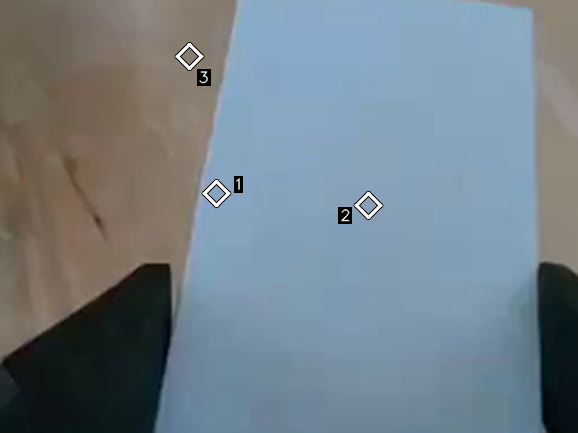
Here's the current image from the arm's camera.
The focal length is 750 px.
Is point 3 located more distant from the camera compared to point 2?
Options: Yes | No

Yes

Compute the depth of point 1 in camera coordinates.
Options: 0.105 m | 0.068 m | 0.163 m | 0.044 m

0.105 m

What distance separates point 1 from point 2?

0.021 m.

